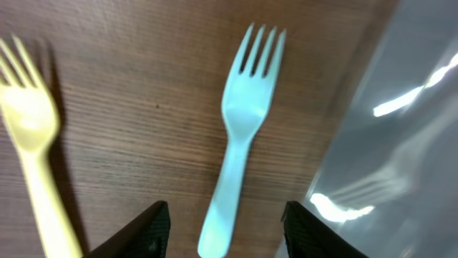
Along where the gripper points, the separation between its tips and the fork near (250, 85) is 0.047 m.
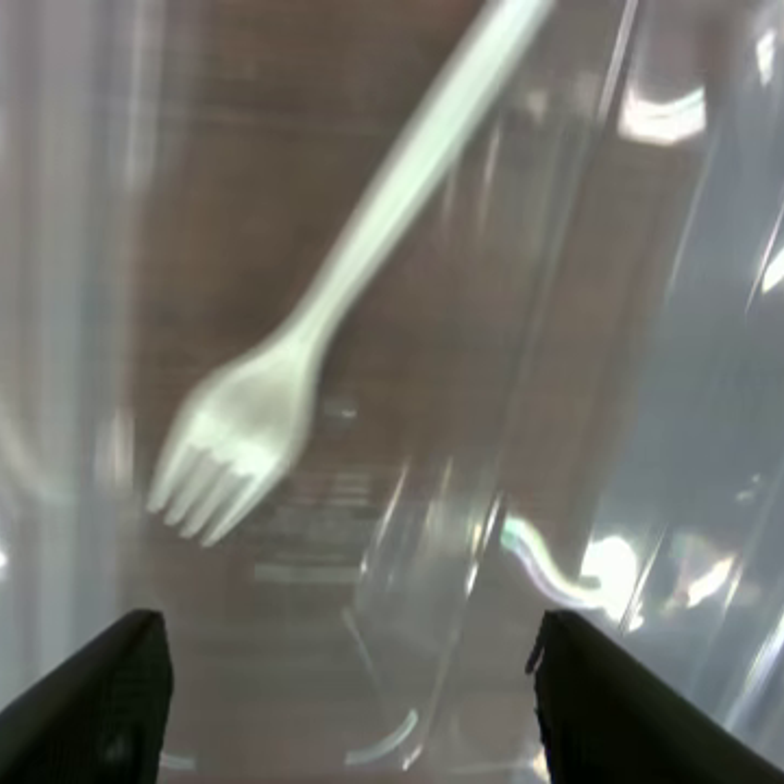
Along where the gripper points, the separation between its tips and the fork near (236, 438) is 0.101 m.
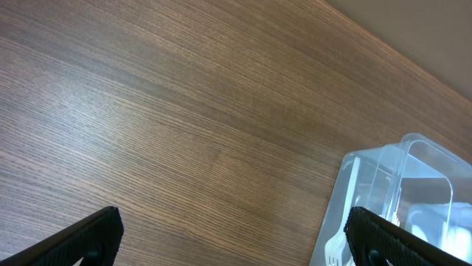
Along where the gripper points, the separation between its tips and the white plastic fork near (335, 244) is 0.145 m.
